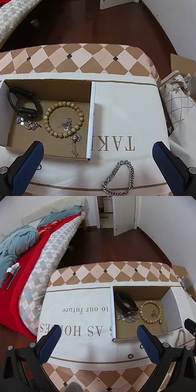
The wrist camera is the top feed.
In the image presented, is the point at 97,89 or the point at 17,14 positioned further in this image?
the point at 17,14

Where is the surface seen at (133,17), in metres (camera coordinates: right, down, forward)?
(0.429, -0.991, 1.353)

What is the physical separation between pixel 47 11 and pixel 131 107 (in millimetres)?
1776

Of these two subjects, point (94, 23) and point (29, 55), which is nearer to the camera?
point (29, 55)

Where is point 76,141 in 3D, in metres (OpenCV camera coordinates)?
(-0.039, 0.079, 0.229)

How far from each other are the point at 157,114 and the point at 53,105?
224 mm

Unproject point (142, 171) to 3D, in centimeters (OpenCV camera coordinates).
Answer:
(8.5, 13.8, 20.8)

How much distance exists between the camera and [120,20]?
1.28m

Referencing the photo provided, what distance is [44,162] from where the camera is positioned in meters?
0.21

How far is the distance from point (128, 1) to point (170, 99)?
183.2 centimetres

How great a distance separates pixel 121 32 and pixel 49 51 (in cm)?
103.2

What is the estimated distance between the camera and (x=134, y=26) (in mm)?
1248

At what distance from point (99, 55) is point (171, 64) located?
0.55 metres

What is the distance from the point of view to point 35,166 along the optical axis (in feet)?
0.27

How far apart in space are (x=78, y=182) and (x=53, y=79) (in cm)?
18.4

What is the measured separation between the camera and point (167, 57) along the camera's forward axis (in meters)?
1.05

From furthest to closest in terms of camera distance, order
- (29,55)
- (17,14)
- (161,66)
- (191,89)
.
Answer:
(161,66) > (191,89) > (17,14) > (29,55)

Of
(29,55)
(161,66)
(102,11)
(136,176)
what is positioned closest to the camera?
(136,176)

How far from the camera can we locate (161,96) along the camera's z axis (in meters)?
0.67

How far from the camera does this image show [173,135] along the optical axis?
54.5 centimetres

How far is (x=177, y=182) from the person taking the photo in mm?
60

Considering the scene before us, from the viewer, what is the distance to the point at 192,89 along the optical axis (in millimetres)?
675

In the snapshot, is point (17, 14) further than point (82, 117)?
Yes
